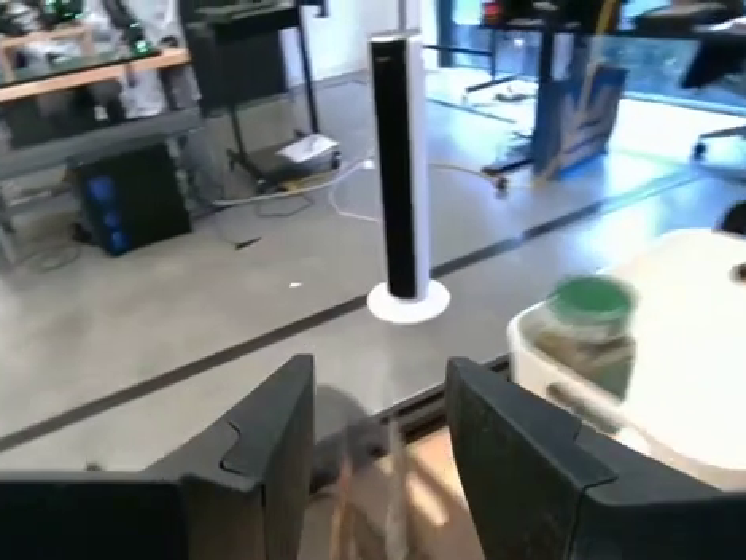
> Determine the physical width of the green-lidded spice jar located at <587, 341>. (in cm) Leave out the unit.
4.9
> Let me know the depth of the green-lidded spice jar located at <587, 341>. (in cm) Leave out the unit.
26.7
